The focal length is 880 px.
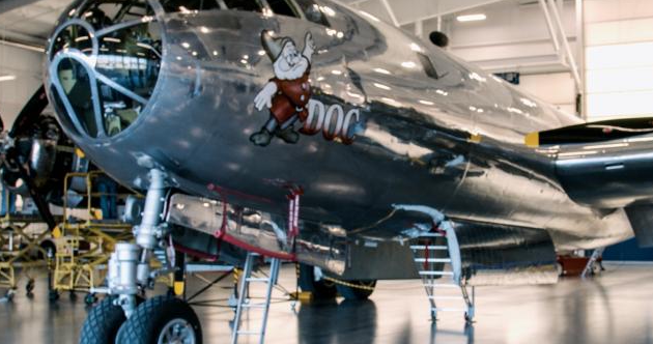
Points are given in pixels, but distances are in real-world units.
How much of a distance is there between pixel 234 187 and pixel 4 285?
14.9m

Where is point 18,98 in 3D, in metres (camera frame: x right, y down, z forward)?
(-13.12, -3.12, 39.70)

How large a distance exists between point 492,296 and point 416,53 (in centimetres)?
1067

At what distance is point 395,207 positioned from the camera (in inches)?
392

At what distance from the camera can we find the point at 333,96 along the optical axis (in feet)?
27.7

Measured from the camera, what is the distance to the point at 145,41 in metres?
7.41

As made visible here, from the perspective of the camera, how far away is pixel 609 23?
112 ft

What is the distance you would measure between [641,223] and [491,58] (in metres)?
24.5

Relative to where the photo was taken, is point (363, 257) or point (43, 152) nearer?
point (363, 257)

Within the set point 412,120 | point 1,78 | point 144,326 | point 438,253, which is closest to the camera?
point 144,326

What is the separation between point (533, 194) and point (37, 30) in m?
31.1

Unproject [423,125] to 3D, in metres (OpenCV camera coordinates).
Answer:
(1.05, -0.50, 9.48)

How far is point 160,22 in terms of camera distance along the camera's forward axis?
748 cm

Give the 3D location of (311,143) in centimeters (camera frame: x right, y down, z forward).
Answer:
(-13, -27, 833)

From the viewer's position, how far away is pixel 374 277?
1071cm

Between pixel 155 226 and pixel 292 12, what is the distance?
236cm

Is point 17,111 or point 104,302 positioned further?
point 17,111

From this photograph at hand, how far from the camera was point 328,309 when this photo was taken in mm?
16665

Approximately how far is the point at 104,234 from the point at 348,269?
9.28 metres

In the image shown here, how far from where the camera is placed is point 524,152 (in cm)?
1103

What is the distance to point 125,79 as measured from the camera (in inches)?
291

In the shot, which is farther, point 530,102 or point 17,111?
point 17,111

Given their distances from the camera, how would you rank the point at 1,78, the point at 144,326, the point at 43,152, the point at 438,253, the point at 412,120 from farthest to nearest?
the point at 1,78 → the point at 43,152 → the point at 438,253 → the point at 412,120 → the point at 144,326
